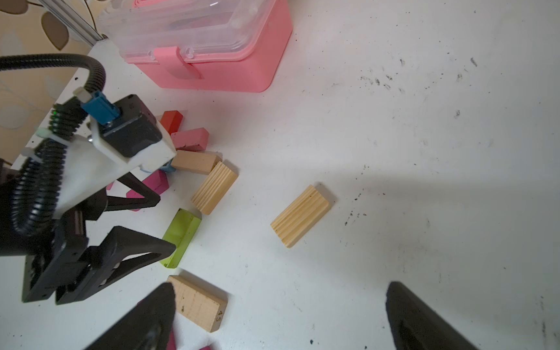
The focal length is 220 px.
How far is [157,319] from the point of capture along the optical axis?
0.09 m

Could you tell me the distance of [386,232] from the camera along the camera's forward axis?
209 millimetres

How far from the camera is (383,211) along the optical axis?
217mm

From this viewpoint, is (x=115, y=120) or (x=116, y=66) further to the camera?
(x=116, y=66)

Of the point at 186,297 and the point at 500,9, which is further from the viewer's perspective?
the point at 500,9

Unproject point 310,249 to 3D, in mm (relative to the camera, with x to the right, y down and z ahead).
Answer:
(31, 72, 225)

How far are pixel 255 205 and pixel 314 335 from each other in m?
0.14

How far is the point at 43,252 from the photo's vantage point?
156 millimetres

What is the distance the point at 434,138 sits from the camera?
22.9 centimetres

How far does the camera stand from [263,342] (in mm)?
206

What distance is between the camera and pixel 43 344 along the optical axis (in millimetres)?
280

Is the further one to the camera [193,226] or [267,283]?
[193,226]

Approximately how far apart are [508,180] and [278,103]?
0.26 meters

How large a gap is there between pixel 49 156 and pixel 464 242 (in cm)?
31.6

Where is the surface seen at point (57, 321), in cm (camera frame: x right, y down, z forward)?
(-29.8, 18.2, 28.7)

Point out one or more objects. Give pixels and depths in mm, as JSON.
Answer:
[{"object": "lime green block", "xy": [181, 236], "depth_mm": 263}]

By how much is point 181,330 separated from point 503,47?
456 millimetres

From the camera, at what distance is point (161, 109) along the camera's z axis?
0.39 m
